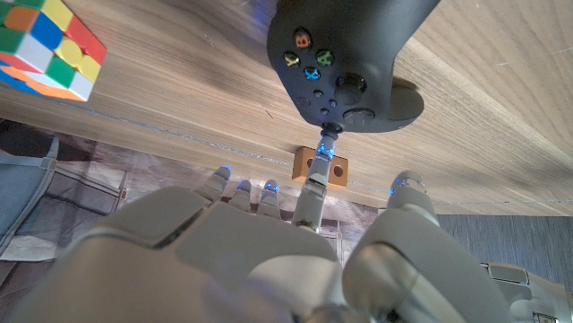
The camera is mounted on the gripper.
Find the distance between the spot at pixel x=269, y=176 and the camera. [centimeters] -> About 63.7 centimeters
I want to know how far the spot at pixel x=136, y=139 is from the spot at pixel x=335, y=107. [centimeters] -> About 51.3 centimeters
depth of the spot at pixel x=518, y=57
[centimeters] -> About 14.2 centimeters
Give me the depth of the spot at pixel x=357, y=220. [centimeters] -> About 87.2 centimeters
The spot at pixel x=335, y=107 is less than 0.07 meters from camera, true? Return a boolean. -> False
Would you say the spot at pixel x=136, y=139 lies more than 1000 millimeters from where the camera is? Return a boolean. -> False
